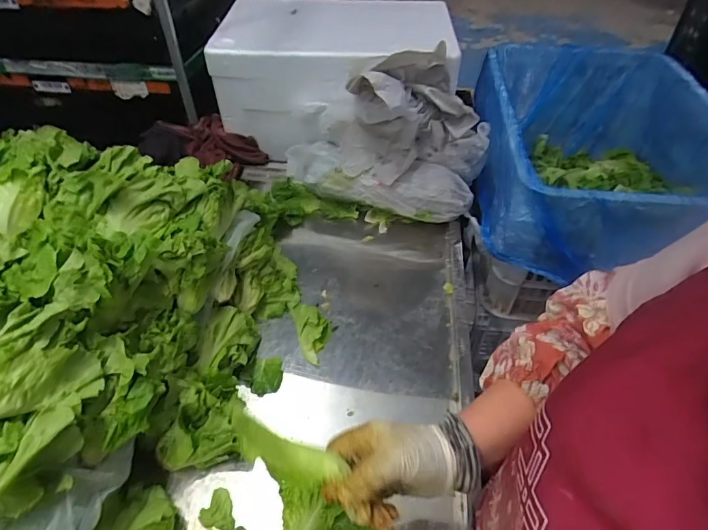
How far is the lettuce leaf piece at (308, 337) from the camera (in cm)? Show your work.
Opposite edges: (299, 303), (317, 364)
Actual size ≈ 9.4 cm
Size in the image = √((317 - 299)² + (364 - 303)²) = 64 px
Focal length ≈ 430 px
Distance from the camera = focal length × actual size / size in the image = 430 × 9.4 / 64 = 63.2 cm
